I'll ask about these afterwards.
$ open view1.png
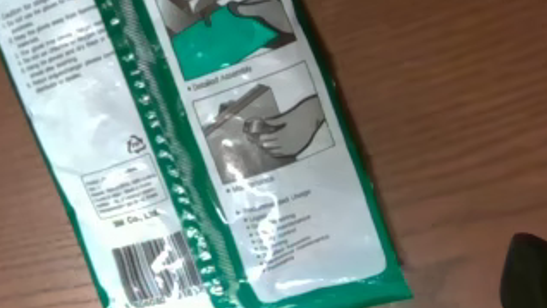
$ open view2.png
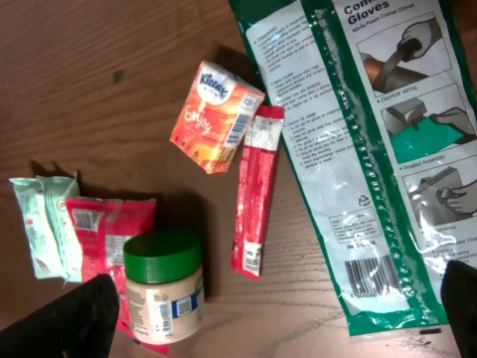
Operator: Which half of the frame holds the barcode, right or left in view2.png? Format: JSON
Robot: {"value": "right"}
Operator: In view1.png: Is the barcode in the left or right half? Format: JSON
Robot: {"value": "left"}
